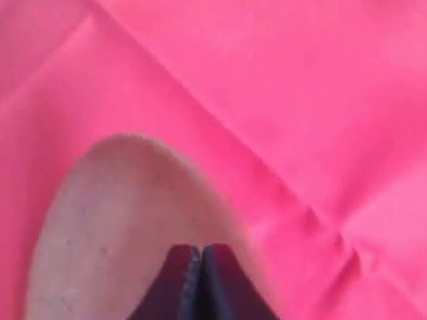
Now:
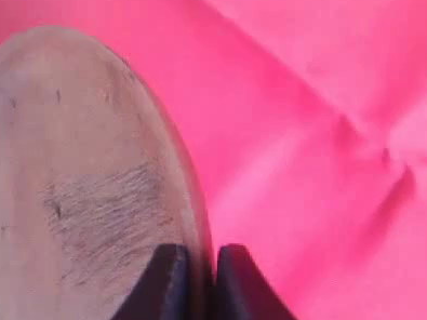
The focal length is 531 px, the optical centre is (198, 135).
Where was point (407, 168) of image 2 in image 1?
[354, 252]
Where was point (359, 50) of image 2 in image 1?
[323, 159]
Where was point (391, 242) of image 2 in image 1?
[342, 311]
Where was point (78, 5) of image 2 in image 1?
[108, 105]
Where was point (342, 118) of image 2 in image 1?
[308, 210]
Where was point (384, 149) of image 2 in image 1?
[338, 236]
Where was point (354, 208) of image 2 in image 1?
[314, 281]
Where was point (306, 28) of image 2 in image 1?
[285, 139]
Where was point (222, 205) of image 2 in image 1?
hidden
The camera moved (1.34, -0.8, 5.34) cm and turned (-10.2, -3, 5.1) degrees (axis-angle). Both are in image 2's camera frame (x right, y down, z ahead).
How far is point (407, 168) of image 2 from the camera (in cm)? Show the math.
Same point in image 1: (354, 252)
Lens distortion: small
With the camera's turn undone = (354, 252) rotated by (10.2, 3, -5.1) degrees = (387, 142)
Shift in y = 142 - 168 = -26 px
Pixels from centre = 142 - 135 = 7 px
Depth = (focal length * move down - pixels from centre * move ahead) / shift = (531 * (-0.8) - 7 * 5.34) / (-26) = (-424.8 - 37.38) / (-26) = -462.18 / (-26) = 17.8 cm
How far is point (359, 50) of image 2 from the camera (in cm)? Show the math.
Same point in image 1: (323, 159)
Lens distortion: small
With the camera's turn undone = (323, 159) rotated by (10.2, 3, -5.1) degrees = (352, 51)
Shift in x = 352 - 359 = -7 px, too small to triangulate
Estimated depth: about 17.9 cm
